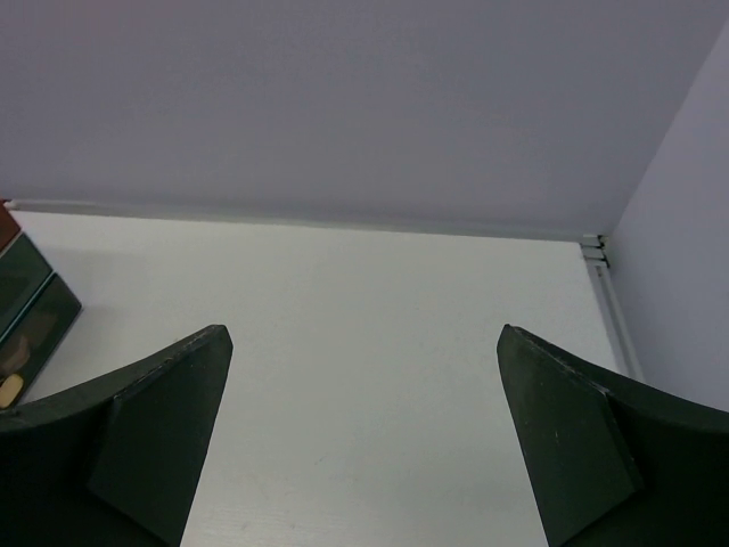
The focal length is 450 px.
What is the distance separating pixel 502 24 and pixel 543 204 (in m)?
0.322

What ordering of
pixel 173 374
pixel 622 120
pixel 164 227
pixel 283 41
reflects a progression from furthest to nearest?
pixel 164 227
pixel 622 120
pixel 283 41
pixel 173 374

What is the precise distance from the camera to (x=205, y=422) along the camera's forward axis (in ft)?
0.421

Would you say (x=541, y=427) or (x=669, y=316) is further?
(x=669, y=316)

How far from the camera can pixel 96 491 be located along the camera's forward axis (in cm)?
7.7

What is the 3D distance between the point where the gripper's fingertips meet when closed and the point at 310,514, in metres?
0.420

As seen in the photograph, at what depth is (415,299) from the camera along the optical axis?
683mm

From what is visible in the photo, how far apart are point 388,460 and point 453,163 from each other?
18.06 inches

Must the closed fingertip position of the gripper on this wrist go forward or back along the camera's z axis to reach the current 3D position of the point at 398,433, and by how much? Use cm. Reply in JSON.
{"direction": "forward", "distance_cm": 39.6}

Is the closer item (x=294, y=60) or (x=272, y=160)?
(x=294, y=60)

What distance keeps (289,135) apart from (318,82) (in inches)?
4.12

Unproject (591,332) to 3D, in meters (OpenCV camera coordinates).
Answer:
(0.331, 0.087, 0.638)

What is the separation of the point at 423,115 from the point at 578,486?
2.080 feet

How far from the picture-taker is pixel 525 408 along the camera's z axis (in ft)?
0.402

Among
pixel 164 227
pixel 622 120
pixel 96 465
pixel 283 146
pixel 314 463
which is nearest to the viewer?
pixel 96 465

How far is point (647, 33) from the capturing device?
542 mm

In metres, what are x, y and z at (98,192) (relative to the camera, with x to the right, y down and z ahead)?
(-0.498, -0.152, 0.846)

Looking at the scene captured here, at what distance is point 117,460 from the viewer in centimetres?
8.3

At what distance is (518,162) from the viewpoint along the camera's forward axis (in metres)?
0.709

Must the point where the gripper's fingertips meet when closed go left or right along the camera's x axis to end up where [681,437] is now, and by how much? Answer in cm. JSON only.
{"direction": "right", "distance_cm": 4.5}

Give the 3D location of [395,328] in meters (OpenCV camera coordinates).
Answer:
(0.051, 0.082, 0.648)

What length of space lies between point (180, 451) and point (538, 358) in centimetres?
9.3

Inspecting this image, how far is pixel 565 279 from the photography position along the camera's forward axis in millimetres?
704

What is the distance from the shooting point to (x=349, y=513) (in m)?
0.487

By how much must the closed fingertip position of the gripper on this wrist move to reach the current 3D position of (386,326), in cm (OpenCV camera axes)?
(3.8, 5.8, 50.2)

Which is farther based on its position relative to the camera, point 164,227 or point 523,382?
point 164,227

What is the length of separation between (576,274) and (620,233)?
0.128m
